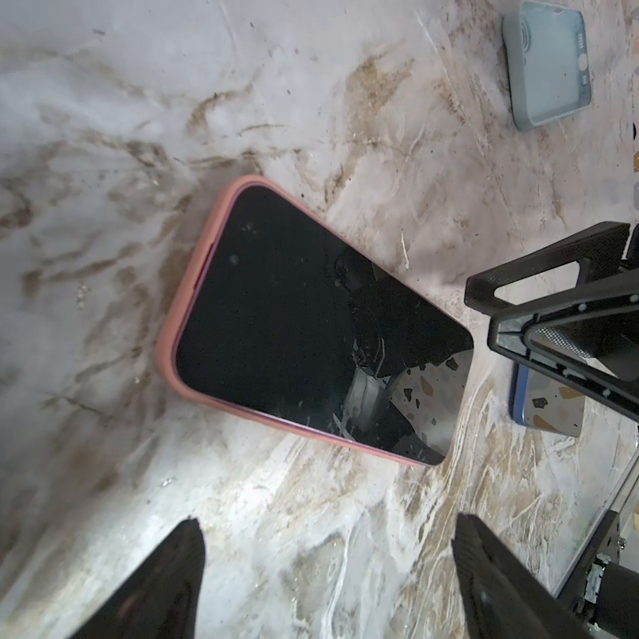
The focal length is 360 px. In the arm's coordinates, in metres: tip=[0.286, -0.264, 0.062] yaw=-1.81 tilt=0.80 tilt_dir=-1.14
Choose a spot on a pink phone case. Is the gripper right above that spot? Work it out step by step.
Pink phone case: pixel (168, 336)
Going straight down, the gripper lands at: (237, 480)
Error right in the image ≈ -0.027 m
Error up in the image ≈ 0.051 m
Image right, in the arm's axes = (cos(yaw), sin(yaw)) = (cos(-1.81), sin(-1.81)) = (-0.237, -0.972)
Image up, in the arm's axes = (-sin(yaw), cos(yaw)) = (0.972, -0.237)
Move = error right * image right + error up * image up = -0.027 * (-0.237, -0.972) + 0.051 * (0.972, -0.237) = (0.056, 0.014) m
Target = tip + move = (0.286, -0.264) + (0.056, 0.014) = (0.342, -0.250) m
Distance to move = sqrt(0.056^2 + 0.014^2) = 0.058 m
Lined up (within 0.02 m)? 0.058 >= 0.02, so no
